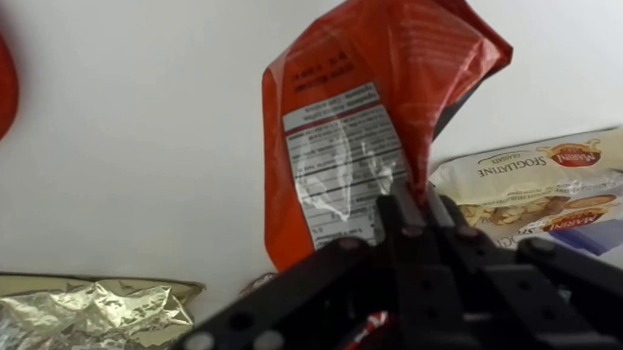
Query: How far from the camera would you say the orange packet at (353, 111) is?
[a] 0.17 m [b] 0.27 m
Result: [a] 0.17 m
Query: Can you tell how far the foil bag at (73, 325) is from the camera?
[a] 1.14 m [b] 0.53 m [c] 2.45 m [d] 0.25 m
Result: [b] 0.53 m
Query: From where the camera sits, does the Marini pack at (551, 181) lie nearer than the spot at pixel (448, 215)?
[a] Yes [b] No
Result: [b] No
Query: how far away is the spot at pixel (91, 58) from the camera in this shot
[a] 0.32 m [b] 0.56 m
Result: [a] 0.32 m
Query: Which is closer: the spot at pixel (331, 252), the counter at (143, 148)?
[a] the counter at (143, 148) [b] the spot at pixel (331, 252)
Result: [b] the spot at pixel (331, 252)
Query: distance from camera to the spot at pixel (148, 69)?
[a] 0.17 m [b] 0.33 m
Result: [b] 0.33 m
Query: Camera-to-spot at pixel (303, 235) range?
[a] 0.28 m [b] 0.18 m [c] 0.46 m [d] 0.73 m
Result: [b] 0.18 m
